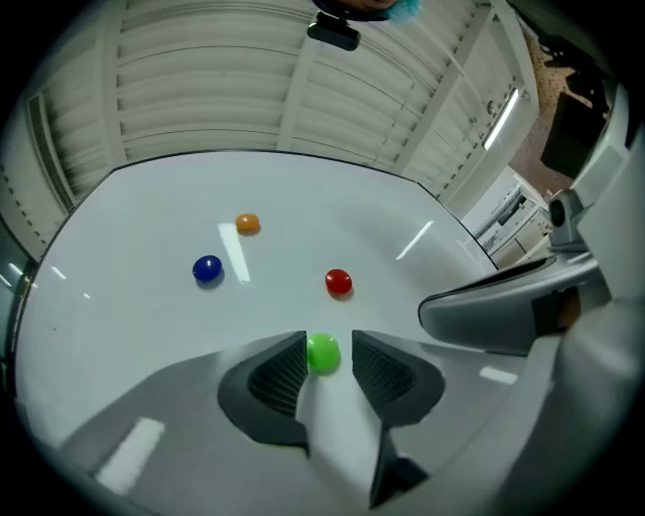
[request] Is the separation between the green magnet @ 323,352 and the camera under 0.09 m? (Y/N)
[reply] N.
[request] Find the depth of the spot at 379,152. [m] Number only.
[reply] 1.559
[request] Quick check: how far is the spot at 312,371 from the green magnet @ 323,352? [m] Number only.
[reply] 0.018
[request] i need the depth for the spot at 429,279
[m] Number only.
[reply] 0.210
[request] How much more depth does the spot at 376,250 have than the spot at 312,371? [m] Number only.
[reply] 0.111
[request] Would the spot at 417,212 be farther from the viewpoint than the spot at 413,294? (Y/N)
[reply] Y.
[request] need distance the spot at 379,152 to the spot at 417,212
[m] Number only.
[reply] 1.687
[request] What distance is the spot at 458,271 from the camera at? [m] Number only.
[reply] 0.252
